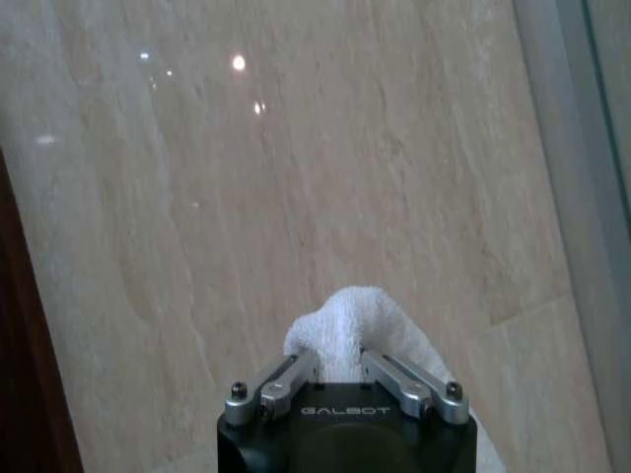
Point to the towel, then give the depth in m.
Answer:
[353,325], 0.181 m

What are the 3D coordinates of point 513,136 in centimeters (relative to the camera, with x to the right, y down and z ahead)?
(18.2, -7.4, 29.7)

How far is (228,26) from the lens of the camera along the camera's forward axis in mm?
294

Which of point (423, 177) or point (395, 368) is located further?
point (423, 177)

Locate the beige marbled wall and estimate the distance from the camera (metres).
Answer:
[295, 176], 0.298 metres

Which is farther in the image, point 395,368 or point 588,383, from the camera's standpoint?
point 588,383

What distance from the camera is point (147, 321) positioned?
301mm

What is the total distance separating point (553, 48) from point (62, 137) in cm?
44.3

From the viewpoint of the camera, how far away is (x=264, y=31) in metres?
0.294

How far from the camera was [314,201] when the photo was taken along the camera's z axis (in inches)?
11.75

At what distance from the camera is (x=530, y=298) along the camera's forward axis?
0.986 feet

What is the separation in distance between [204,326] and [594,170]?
354 mm

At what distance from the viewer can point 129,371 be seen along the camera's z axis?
302 millimetres

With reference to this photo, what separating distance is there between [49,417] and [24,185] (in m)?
0.162

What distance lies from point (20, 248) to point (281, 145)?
25.2 cm

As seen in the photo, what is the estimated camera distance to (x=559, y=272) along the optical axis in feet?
0.979

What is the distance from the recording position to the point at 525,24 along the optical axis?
0.285 metres

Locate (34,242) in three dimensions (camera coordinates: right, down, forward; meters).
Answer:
(-0.268, 0.000, 0.298)
